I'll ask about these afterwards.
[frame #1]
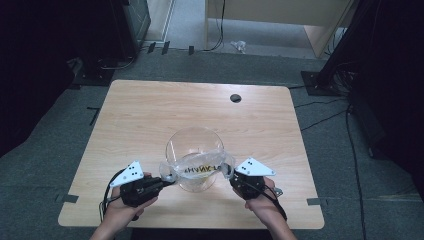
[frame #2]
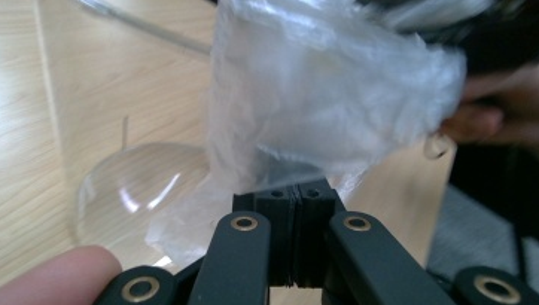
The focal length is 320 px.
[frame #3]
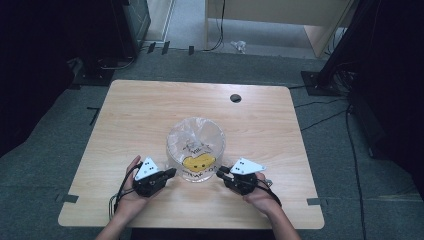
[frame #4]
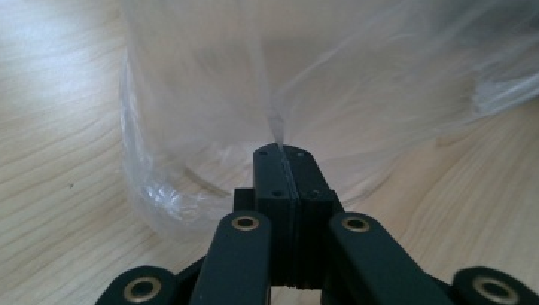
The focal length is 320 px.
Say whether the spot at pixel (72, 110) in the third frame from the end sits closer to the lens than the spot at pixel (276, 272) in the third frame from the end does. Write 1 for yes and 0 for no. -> 0
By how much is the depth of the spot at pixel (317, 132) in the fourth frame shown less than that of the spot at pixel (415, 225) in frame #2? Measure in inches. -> 5.0 in
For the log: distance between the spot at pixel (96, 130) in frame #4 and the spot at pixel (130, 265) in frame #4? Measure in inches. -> 2.9 in
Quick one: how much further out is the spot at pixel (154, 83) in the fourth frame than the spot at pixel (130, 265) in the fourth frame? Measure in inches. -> 2.7 in
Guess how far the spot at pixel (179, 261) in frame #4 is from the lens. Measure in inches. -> 4.7 in
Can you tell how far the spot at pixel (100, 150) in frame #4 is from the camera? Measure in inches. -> 5.9 in
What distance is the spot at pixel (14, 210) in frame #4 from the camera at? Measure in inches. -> 4.9 in
